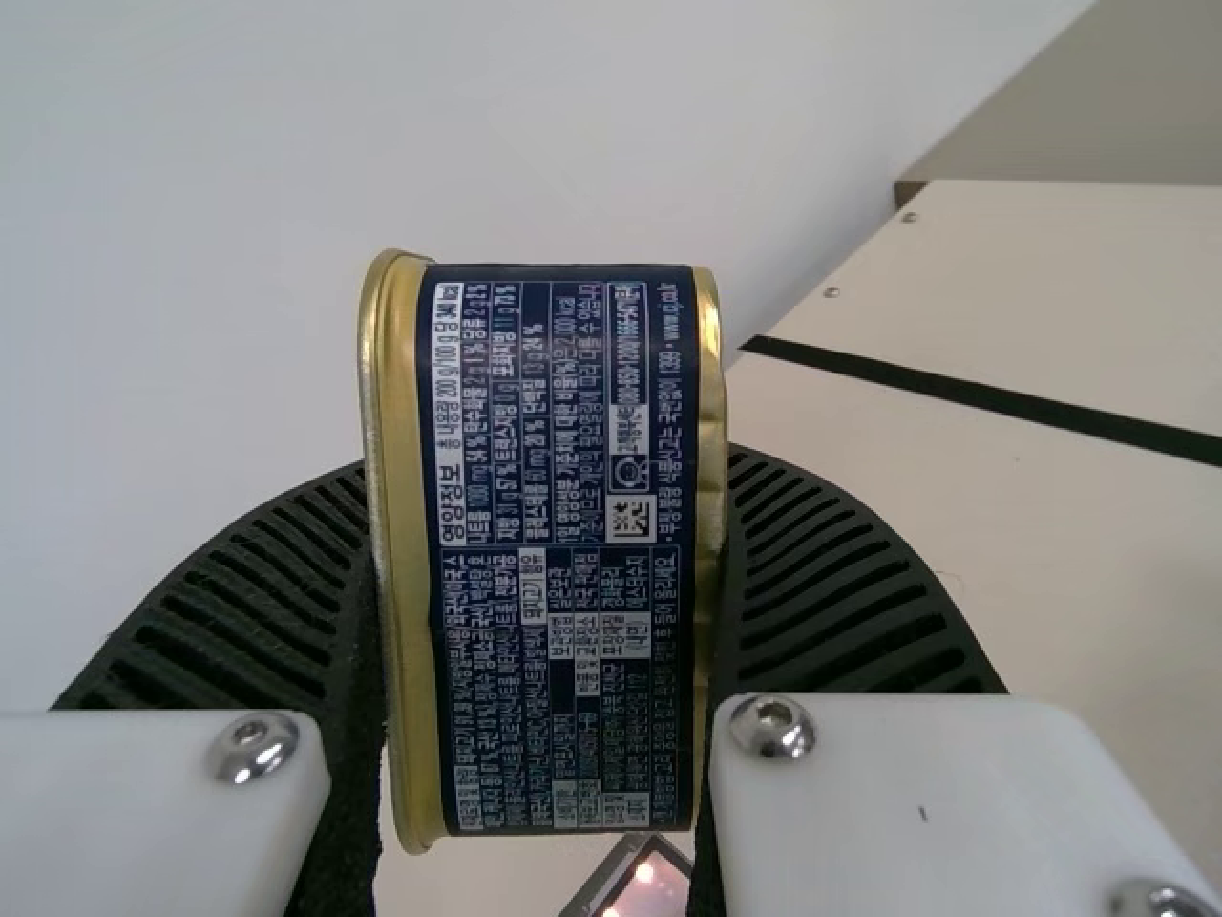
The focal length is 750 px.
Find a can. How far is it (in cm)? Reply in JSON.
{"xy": [545, 402], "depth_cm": 9.7}
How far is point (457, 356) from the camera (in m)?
0.096
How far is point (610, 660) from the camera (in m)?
0.103
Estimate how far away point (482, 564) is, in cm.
10.0
